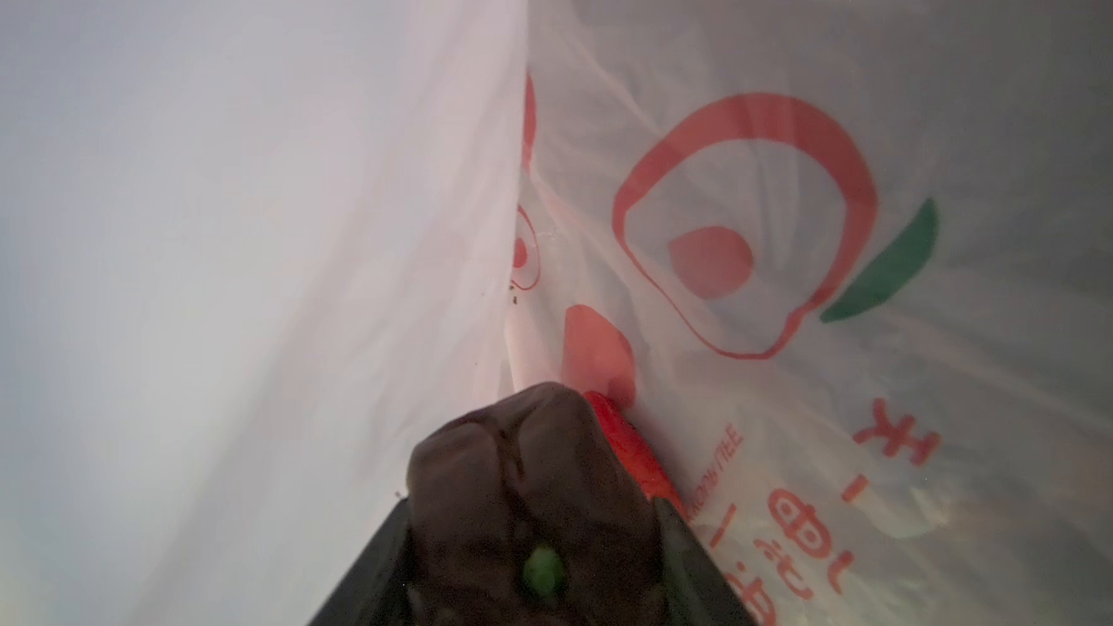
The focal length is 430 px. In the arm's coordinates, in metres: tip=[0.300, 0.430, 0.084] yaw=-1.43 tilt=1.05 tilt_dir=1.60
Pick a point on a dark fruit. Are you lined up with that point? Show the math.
Dark fruit: pixel (510, 472)
Spot straight below the gripper: (726, 425)
Error right in the picture ≈ 0.010 m (as if seen from straight overhead; perspective puts the point's pixel left of the landing spot)
Error up in the picture ≈ 0.027 m (as if seen from straight overhead; perspective puts the point's pixel below the landing spot)
Picture right, in the arm's axes = (cos(yaw), sin(yaw)) = (cos(-1.43), sin(-1.43)) = (0.140, -0.990)
Picture up, in the arm's axes = (-sin(yaw), cos(yaw)) = (0.990, 0.140)
Move = error right · picture right + error up · picture up = 0.010 · (0.140, -0.990) + 0.027 · (0.990, 0.140) = (0.028, -0.006) m
New position = tip + move = (0.300, 0.430) + (0.028, -0.006) = (0.328, 0.424) m
Length of the move = √(0.028² + (-0.006)²) = 0.029 m
Lined up (within 0.02 m)? 0.029 ≥ 0.02, so no
